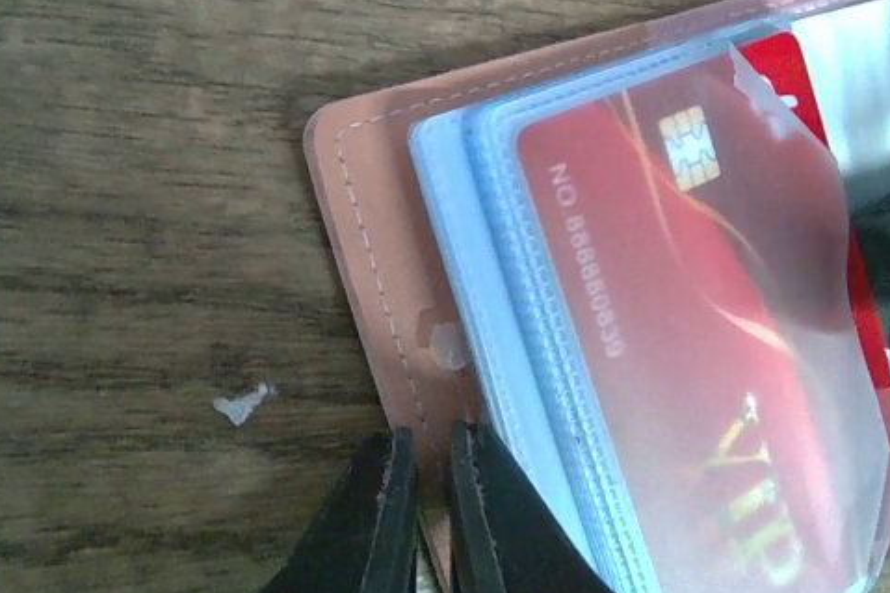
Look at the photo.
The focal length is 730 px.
Q: What planar nudge makes the fingers point straight at the red credit card at <679, 209>? Tell me briefly.
A: I'd say 34 mm to the right and 28 mm up.
Q: What planar nudge makes the fingers point straight at the salmon card holder at <877, 23>? Tell me briefly.
A: I'd say 76 mm to the right and 48 mm up.
Q: How much further along its pointing direction must the tool tip go to reach the level of the salmon card holder at <877, 23>? Tell me briefly.
A: 54 mm along the approach axis.
Q: How deep is the red credit card at <679, 209> relative to the fingertips, in the gripper's pointing direction? Tell me briefly.
A: Estimated 20 mm.
